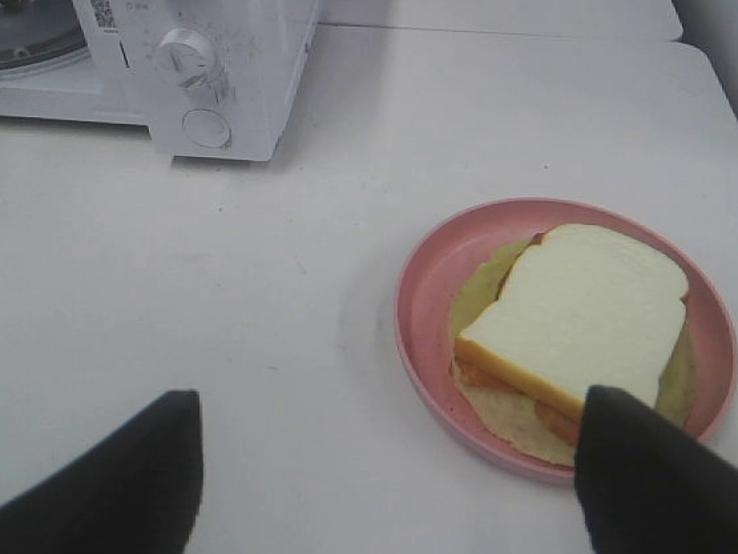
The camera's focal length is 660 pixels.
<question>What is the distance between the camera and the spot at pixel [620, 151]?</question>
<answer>~55.9 cm</answer>
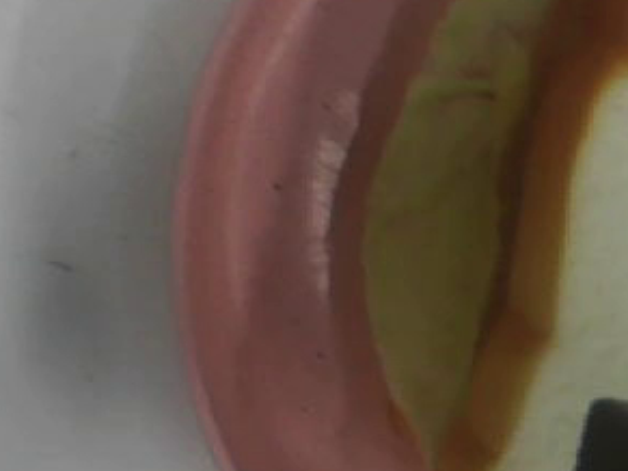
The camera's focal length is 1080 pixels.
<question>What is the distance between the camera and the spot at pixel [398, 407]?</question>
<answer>~24.8 cm</answer>
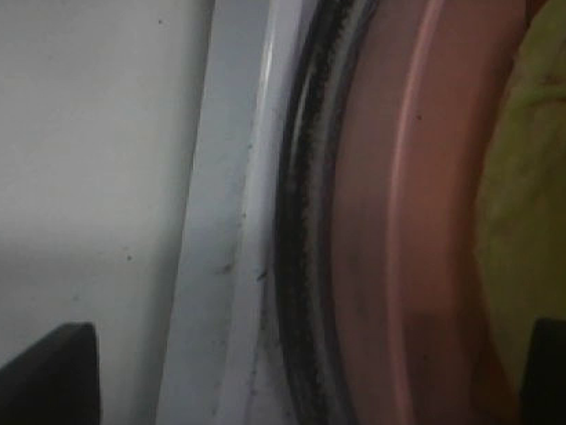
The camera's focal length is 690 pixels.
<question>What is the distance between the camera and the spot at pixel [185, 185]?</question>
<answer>~19.3 cm</answer>
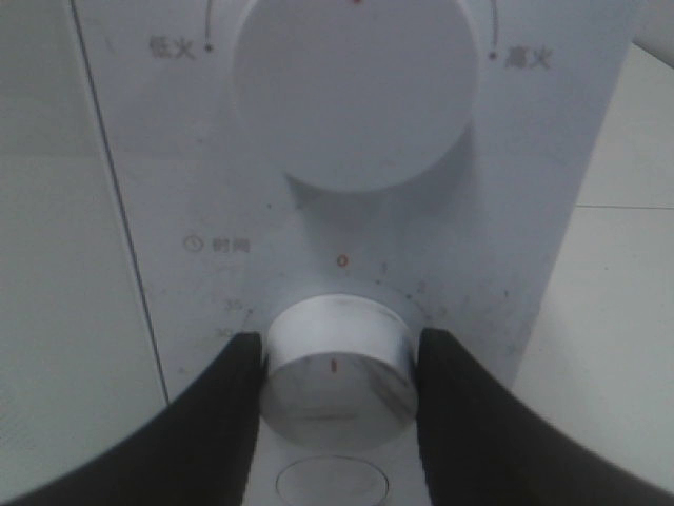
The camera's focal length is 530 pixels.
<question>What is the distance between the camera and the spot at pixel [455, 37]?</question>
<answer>~7.3 cm</answer>
